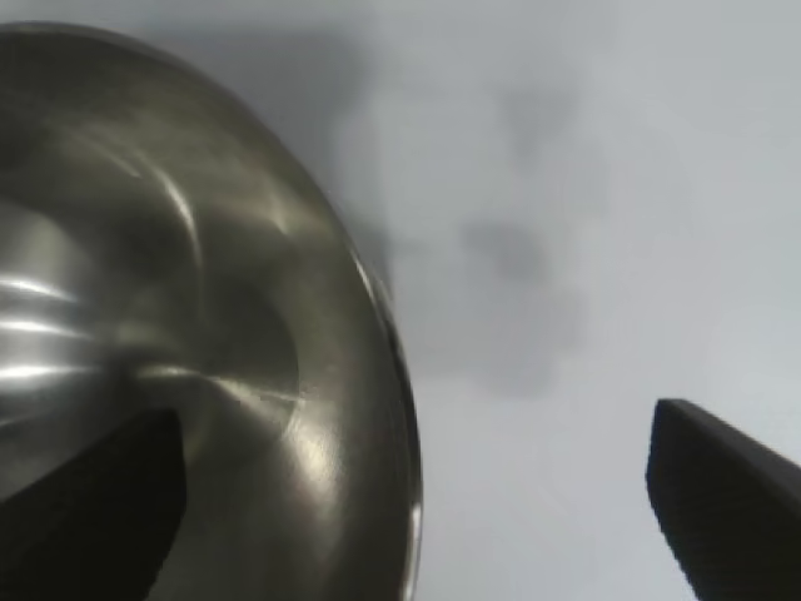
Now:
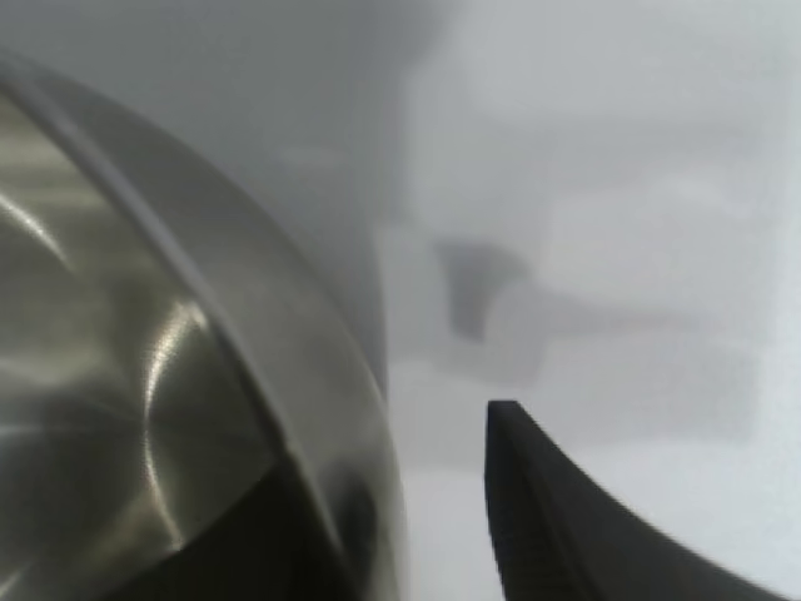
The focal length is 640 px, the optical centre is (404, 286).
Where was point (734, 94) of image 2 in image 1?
[640, 149]
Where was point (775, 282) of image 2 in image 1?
[665, 276]
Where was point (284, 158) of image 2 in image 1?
[327, 174]
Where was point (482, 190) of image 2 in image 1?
[469, 205]
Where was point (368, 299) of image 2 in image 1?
[382, 280]
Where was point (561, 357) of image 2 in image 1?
[520, 325]
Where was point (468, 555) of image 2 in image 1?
[445, 474]
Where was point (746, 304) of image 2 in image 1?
[646, 291]
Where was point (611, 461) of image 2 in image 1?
[552, 402]
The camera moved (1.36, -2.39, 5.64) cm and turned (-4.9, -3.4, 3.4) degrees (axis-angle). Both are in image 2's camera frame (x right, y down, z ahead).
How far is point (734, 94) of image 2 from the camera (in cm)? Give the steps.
Match in image 1: (640, 149)
Lens distortion: small
With the camera's turn undone = (640, 149) rotated by (4.9, 3.4, -3.4) degrees = (680, 71)
Shift in x = 680 - 734 = -54 px
Pixels from centre = 680 - 404 = 276 px
Depth = (focal length × move right - pixels from centre × move ahead) / shift = (640 × 1.36 - 276 × 5.64) / (-54) = (870.4 - 1556.64) / (-54) = -686.24 / (-54) = 12.7 cm
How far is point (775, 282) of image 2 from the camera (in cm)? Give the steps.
Match in image 1: (665, 276)
Lens distortion: small
With the camera's turn undone = (665, 276) rotated by (4.9, 3.4, -3.4) degrees = (709, 203)
Shift in y = 203 - 282 = -79 px
Pixels from centre = 203 - 286 = -83 px
Depth = (focal length × move down - pixels from centre × move ahead) / shift = (640 × (-2.39) - (-83) × 5.64) / (-79) = (-1529.6 - (-468.12)) / (-79) = -1061.48 / (-79) = 13.4 cm
